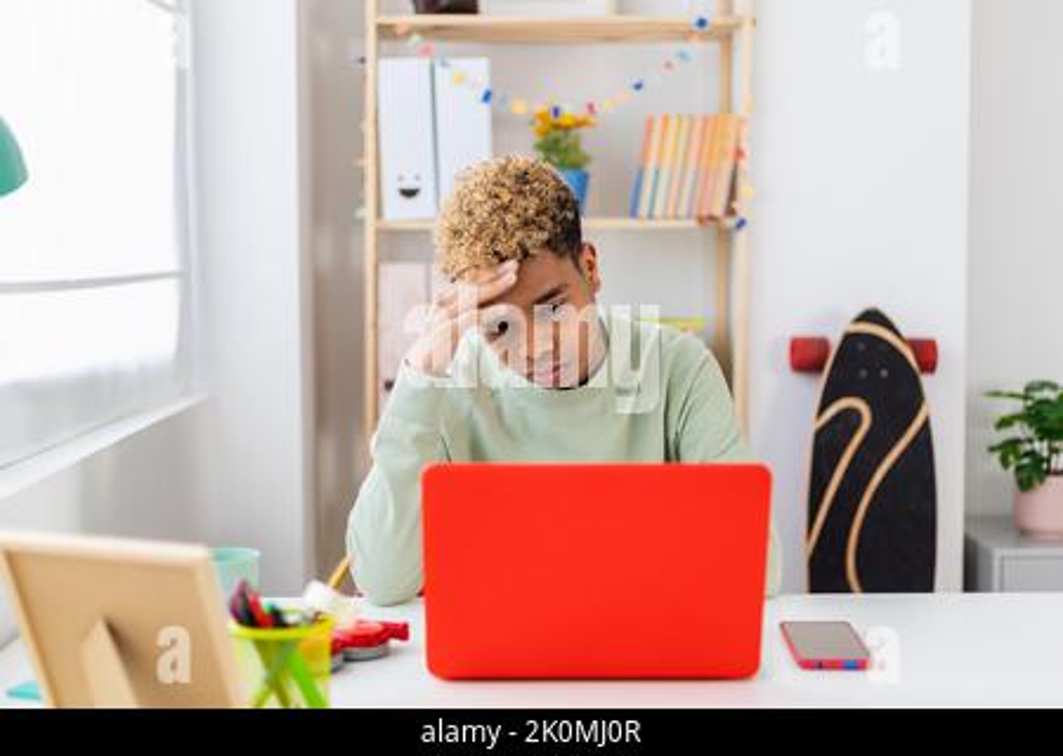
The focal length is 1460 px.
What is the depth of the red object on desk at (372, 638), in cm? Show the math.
Opposite edges: (333, 640), (409, 640)
Real size parallel to the image plane: about 8.7 cm
Apparent size = 409 - 333 = 76 px
Distance = focal length * real size / apparent size = 1460 * 8.7 / 76 = 167.1 cm
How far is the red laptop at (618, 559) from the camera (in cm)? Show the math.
Opposite edges: (422, 570), (767, 570)
Real size parallel to the image plane: about 34.4 cm
Apparent size = 767 - 422 = 345 px
Distance = focal length * real size / apparent size = 1460 * 34.4 / 345 = 145.6 cm
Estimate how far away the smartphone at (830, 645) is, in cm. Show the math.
Opposite edges: (786, 645), (866, 646)
Real size parallel to the image plane: about 9.2 cm
Apparent size = sqrt((866 - 786)^2 + (646 - 645)^2) = 80 px
Distance = focal length * real size / apparent size = 1460 * 9.2 / 80 = 167.9 cm
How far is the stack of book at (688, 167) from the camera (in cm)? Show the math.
Opposite edges: (639, 166), (738, 166)
Real size parallel to the image plane: about 23.0 cm
Apparent size = 738 - 639 = 99 px
Distance = focal length * real size / apparent size = 1460 * 23.0 / 99 = 339.2 cm
